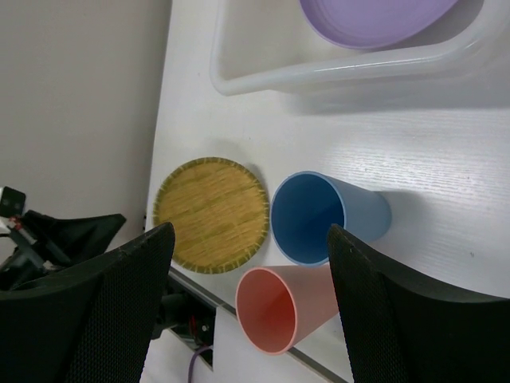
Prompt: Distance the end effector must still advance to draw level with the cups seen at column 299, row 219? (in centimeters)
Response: Close to 10.8 cm.

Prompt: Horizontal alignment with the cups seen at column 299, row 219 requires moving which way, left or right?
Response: It's right for the cups seen at column 299, row 219.

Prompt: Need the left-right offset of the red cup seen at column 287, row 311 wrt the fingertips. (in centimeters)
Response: Best guess: 3.6 cm right.

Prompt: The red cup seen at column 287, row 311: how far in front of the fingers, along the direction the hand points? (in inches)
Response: About 1.9 in.

